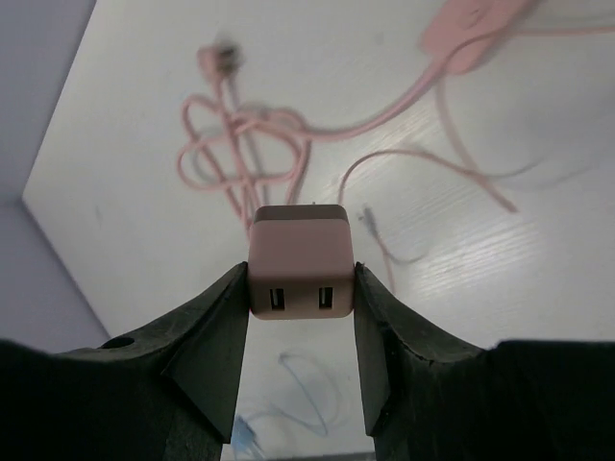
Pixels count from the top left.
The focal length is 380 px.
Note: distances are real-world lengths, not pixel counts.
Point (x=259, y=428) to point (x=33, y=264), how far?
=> about 59.5 centimetres
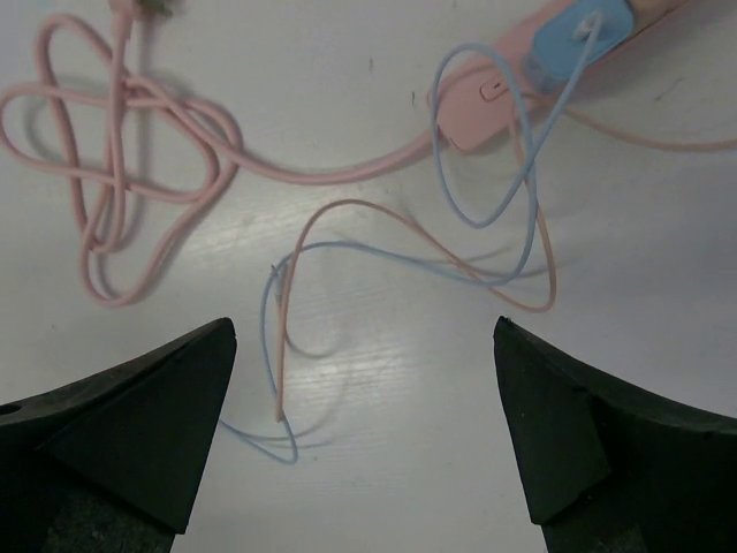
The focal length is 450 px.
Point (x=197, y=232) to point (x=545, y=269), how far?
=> about 25.3 centimetres
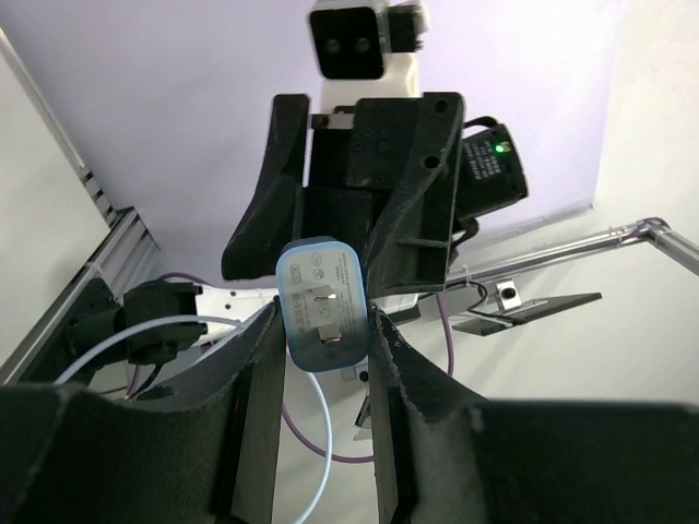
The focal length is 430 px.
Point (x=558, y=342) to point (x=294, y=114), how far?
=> about 112.2 centimetres
